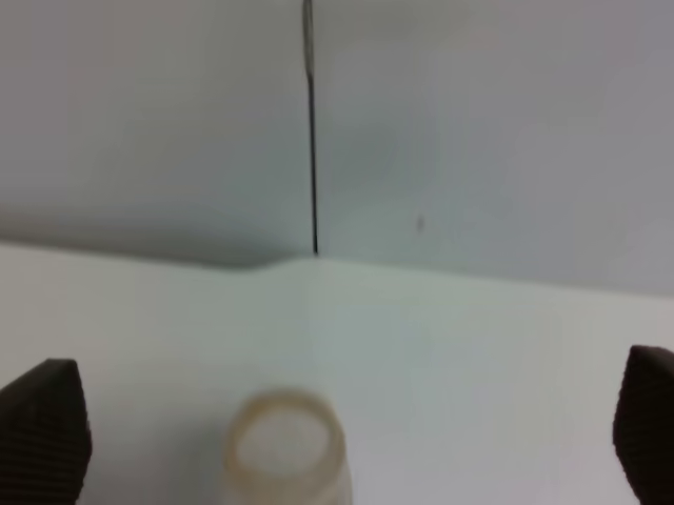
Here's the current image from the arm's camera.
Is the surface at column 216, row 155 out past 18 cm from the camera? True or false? True.
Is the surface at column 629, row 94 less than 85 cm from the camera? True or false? True.
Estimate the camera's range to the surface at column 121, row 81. 42.8 cm.
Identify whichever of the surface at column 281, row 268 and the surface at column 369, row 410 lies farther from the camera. The surface at column 281, row 268.
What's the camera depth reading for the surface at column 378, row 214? 45.8 cm.
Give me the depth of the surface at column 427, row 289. 47.2 cm.
